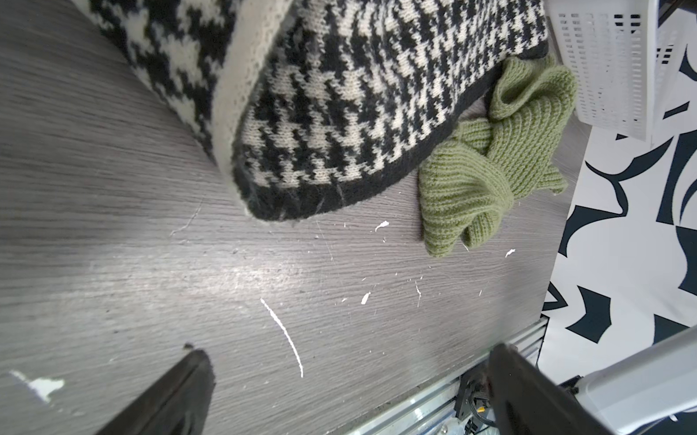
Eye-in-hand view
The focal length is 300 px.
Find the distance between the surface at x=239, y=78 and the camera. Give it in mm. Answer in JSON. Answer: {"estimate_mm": 86}
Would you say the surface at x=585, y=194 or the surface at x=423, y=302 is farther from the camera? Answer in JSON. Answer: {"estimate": "surface at x=585, y=194"}
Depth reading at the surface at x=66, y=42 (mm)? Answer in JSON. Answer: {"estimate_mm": 104}
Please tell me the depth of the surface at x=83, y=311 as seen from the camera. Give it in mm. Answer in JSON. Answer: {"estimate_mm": 129}
